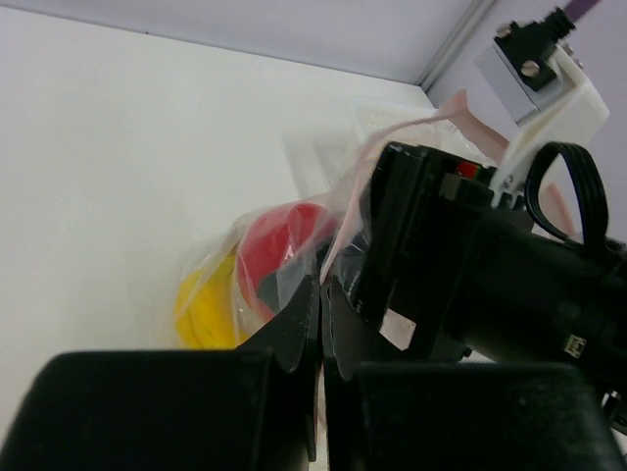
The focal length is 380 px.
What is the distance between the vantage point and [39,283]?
1.011 ft

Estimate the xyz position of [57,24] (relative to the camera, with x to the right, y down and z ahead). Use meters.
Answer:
(-0.331, -0.268, 0.480)

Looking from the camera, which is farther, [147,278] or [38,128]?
[38,128]

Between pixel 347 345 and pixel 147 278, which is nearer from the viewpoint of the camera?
pixel 347 345

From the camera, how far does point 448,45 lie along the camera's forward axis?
771 millimetres

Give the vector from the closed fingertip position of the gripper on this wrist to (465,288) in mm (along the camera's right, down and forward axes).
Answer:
(57, 2, 1)

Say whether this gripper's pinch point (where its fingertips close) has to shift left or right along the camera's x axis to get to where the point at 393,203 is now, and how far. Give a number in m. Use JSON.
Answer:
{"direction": "right", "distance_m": 0.025}

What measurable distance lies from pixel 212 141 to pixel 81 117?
0.462 feet

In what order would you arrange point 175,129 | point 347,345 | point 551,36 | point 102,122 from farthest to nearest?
point 175,129 > point 102,122 > point 551,36 > point 347,345

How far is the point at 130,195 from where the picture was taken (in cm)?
38.6

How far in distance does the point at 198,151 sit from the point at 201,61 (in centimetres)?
18.5

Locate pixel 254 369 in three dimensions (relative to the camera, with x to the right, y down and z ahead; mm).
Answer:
(-6, 12, 34)

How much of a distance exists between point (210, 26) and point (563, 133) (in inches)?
23.08

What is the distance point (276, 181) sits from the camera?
480 millimetres

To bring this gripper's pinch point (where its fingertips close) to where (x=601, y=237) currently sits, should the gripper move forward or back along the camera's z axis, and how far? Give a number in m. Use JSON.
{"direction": "back", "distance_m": 0.019}

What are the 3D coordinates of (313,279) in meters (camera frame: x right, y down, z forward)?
(-0.002, 0.016, 0.141)

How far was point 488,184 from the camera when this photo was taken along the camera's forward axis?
0.149m

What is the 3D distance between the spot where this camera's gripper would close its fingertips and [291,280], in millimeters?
42

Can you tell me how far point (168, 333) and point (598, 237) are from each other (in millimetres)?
312

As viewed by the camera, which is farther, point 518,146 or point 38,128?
point 38,128

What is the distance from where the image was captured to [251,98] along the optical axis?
0.552m

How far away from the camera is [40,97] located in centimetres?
40.8

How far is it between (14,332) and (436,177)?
320 millimetres

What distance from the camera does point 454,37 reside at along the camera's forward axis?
75.7 cm

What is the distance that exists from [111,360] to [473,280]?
140 millimetres

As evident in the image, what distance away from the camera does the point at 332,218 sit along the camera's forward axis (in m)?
0.163

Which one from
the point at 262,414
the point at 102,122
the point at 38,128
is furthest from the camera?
the point at 102,122
